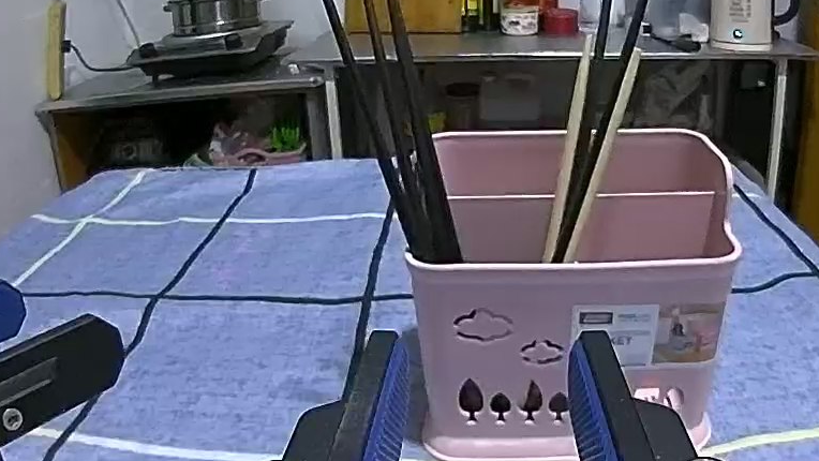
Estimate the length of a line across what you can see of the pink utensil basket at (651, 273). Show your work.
Physical span ≈ 13.7 cm
Opposite edges: (413, 298), (729, 292)
Span in the image = √((729 - 413)² + (298 - 292)²) = 316 px
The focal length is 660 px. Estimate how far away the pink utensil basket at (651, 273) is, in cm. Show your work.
Distance = focal length · physical span / span in the image = 660 · 13.7 / 316 = 28.6 cm
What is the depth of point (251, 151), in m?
1.405
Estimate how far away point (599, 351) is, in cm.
11.5
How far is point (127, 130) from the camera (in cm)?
150.6
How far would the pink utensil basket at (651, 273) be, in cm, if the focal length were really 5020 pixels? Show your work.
Distance = focal length · physical span / span in the image = 5020 · 13.7 / 316 = 217.6 cm
